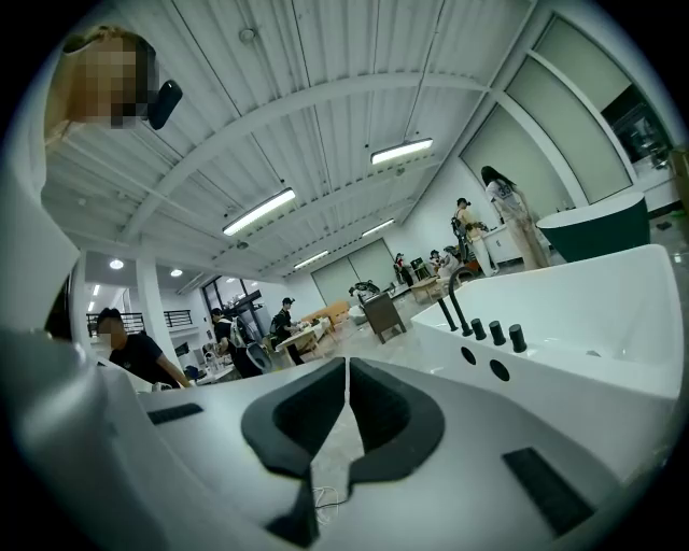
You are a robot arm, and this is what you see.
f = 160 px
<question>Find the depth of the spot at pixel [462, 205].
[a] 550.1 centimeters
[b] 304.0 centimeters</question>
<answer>[b]</answer>
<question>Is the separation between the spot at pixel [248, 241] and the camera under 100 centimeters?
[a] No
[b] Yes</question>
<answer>[a]</answer>
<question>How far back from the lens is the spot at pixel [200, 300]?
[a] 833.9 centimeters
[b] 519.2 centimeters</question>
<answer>[b]</answer>
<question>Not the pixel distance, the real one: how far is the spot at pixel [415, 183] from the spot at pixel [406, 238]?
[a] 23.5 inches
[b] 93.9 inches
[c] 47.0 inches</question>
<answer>[b]</answer>
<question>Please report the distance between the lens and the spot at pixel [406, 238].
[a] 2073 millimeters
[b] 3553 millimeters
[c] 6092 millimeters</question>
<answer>[c]</answer>
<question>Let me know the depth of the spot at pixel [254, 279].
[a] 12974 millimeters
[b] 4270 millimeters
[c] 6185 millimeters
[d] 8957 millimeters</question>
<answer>[b]</answer>
